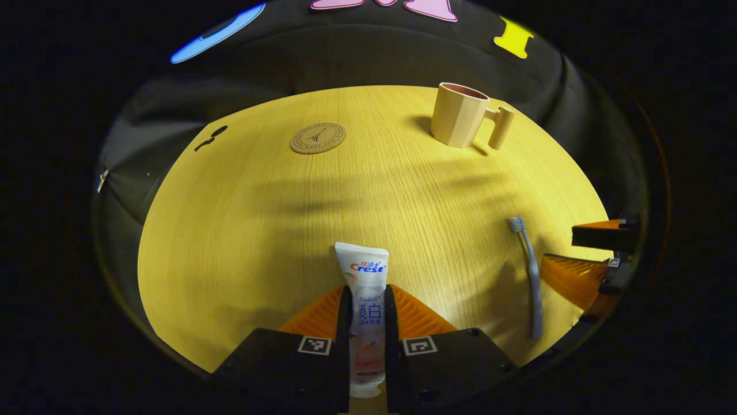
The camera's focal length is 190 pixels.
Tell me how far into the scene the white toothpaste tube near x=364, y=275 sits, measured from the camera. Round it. 5 inches
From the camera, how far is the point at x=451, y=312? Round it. 5 inches
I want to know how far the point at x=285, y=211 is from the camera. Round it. 8 inches
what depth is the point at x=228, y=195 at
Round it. 8 inches
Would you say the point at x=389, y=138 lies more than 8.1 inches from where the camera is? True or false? true
